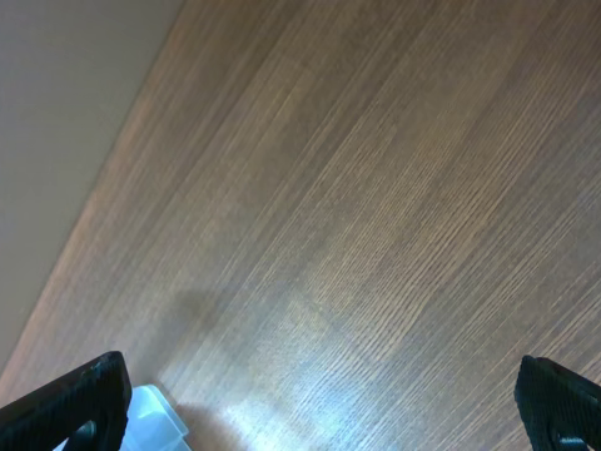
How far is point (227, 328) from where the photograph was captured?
401mm

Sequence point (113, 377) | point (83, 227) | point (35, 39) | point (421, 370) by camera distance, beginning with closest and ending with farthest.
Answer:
point (113, 377) → point (421, 370) → point (35, 39) → point (83, 227)

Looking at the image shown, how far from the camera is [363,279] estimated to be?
34.0 centimetres

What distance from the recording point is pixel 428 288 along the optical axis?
0.31m

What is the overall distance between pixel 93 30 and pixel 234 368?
0.35m

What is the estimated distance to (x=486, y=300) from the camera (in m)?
0.29

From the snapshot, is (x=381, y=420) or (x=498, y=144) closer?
(x=498, y=144)

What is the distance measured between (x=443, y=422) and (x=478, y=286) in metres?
0.11

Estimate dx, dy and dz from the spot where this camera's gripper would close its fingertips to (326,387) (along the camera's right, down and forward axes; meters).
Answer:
(0.015, 0.106, 0.256)

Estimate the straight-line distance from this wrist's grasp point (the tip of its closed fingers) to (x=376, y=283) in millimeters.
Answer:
246

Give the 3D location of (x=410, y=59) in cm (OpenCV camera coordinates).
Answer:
(9.1, -13.8, 33.0)

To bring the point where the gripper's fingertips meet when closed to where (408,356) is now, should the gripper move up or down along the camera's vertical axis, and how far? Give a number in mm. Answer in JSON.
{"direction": "down", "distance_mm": 70}

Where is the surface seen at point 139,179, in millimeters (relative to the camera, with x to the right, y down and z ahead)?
(-177, -51, 466)

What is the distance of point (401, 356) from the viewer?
322 mm

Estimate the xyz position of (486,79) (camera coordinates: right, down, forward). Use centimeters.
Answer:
(14.4, -11.3, 30.1)

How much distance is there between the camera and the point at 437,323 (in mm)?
310

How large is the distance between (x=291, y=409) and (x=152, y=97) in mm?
358

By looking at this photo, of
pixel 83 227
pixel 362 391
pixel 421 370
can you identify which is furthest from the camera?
pixel 83 227

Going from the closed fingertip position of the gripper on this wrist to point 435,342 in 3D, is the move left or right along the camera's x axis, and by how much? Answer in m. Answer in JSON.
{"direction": "right", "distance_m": 0.098}

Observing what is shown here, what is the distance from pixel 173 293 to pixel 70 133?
204mm

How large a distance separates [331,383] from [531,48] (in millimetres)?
311

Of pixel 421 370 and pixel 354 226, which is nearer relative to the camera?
pixel 421 370

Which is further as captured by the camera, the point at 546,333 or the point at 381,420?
the point at 381,420

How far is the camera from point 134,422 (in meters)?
0.40

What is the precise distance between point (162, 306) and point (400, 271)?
0.26 metres

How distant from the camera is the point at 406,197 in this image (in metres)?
0.33

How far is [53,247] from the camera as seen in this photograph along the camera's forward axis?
0.52 m
